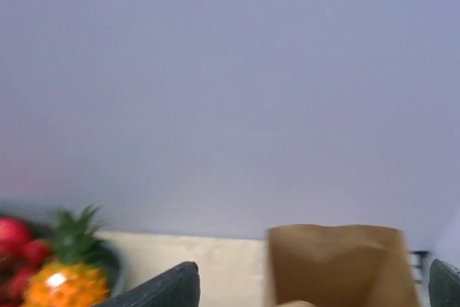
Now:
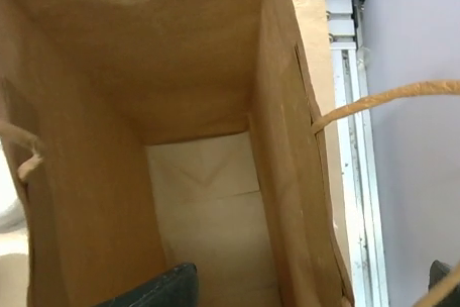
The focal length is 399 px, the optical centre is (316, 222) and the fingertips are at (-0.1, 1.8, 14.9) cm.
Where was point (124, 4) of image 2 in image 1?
[314, 261]
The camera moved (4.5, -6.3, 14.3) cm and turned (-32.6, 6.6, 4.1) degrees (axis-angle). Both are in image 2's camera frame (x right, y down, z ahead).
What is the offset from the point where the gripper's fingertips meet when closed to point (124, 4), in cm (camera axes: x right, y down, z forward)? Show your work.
In image 1: (314, 261)
Lens distortion: small
Corrected for the turn = (314, 261) rotated by (32.6, -6.6, -4.1) degrees = (258, 20)
Shift in x = 258 - 124 = 134 px
Pixels from centre = 258 - 316 = -58 px
Depth = (focal length * move right - pixels from centre * move ahead) / shift = (399 * 4.5 - (-58) * 14.3) / 134 = (1795.5 - (-829.4)) / 134 = 2624.9 / 134 = 19.6 cm
Right of the camera: about -9.6 cm
Down from the camera: about -10.9 cm
From the fingertips = (right, down, depth) - fingertips = (-9.6, -10.9, 19.6) - (-0.1, 1.8, 14.9) = (-9.5, -12.7, 4.7) cm
Between the fingers? no
